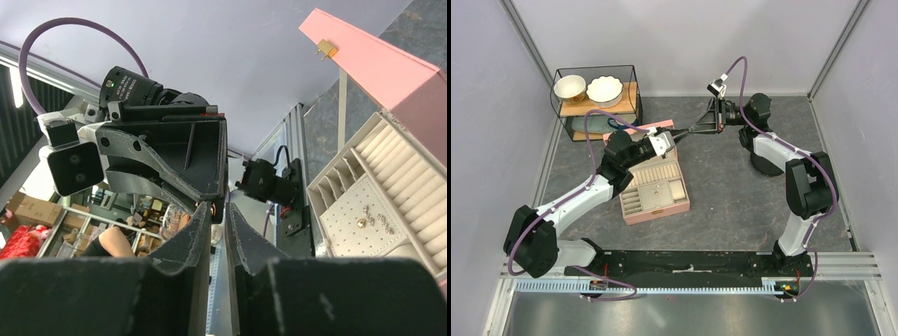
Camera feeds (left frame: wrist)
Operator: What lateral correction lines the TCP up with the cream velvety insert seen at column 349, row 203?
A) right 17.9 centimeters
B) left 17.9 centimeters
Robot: A
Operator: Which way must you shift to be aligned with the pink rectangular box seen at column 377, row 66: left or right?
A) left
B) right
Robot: B
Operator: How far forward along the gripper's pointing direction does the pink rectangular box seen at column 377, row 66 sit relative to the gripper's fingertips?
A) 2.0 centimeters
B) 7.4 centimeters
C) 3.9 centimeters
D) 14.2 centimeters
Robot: B
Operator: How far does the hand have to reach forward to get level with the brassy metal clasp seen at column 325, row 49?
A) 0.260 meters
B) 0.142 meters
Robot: B
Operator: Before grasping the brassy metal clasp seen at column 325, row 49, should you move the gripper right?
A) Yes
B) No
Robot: A
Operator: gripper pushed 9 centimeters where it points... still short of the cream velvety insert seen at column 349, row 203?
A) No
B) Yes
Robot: B
